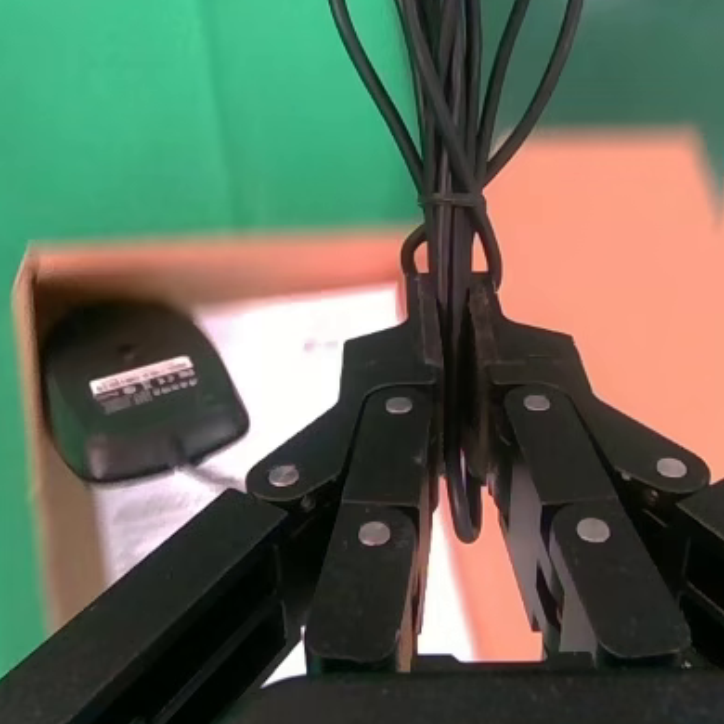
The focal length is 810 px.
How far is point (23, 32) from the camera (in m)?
0.34
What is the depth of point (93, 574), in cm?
28.8
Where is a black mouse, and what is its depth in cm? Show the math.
Pixel: (147, 413)
Edges: (46, 405), (224, 369)
Apparent span = √((224 - 46)² + (405 - 369)²) = 182 px
Actual span ≈ 6.1 cm
Depth = focal length · actual span / apparent span = 810 · 6.1 / 182 = 27.1 cm
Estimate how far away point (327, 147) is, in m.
0.40
